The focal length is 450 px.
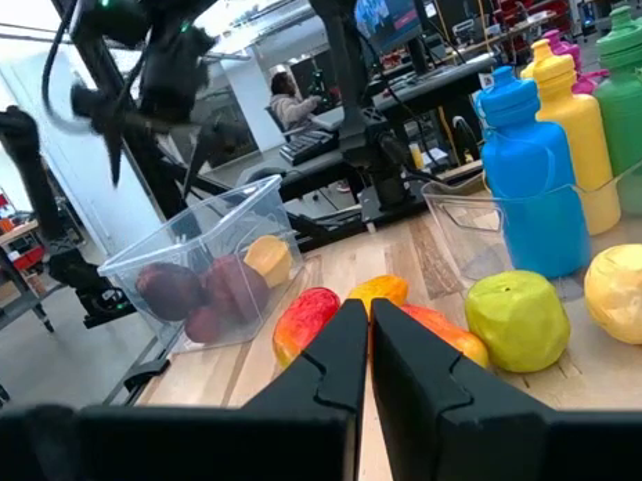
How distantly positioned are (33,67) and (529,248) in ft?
14.140

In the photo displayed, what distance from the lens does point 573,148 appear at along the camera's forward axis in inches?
16.60

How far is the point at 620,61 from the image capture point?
404 millimetres

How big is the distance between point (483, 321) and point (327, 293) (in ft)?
0.662

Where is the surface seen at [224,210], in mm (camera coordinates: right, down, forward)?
(-157, -48, 731)

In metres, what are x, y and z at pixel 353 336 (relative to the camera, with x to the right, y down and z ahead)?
(0.006, 0.018, 0.082)

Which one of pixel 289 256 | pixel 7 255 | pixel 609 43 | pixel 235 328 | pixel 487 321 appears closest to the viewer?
pixel 487 321

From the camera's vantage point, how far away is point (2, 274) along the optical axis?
3.532 meters

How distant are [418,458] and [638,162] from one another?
0.471 meters

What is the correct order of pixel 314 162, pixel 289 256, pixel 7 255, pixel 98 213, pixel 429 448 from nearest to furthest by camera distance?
pixel 429 448 → pixel 289 256 → pixel 314 162 → pixel 7 255 → pixel 98 213

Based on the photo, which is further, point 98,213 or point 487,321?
point 98,213

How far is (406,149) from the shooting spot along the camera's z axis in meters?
0.731

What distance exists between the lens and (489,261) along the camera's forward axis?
1.515ft

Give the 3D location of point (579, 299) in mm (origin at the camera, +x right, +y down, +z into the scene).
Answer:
(222, 51, 381)

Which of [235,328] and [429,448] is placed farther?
[235,328]

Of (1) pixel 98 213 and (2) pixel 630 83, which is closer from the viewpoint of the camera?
(2) pixel 630 83

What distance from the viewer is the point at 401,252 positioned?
24.61 inches

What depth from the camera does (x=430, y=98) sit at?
1.176 m

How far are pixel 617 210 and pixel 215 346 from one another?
48.7 centimetres

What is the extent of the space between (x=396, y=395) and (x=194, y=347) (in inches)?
21.96

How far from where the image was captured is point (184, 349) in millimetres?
601

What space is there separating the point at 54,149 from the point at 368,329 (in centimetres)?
450.6

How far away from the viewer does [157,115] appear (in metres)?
0.499
